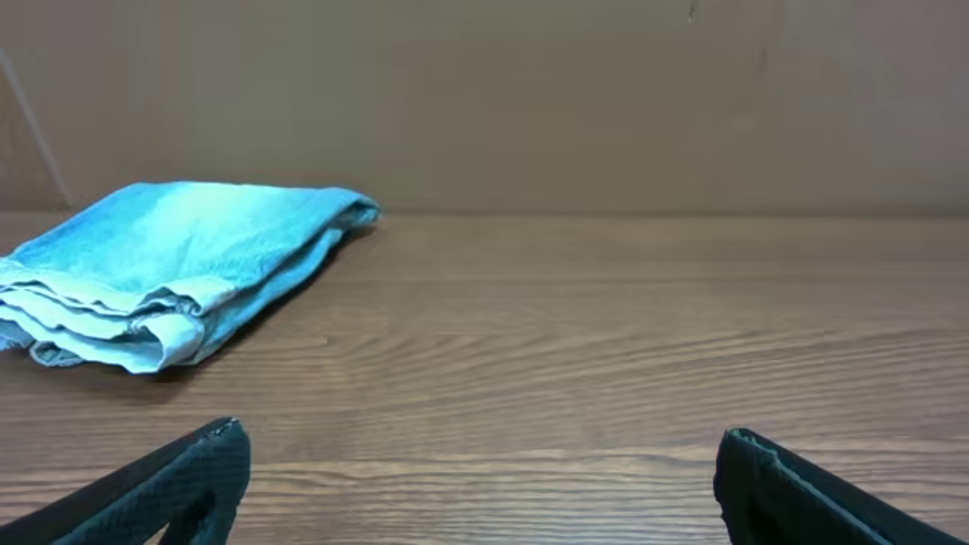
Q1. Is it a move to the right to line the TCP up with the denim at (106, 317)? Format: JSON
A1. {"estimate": false}

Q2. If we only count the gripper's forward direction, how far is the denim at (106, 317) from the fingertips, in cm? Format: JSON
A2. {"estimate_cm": 21.0}

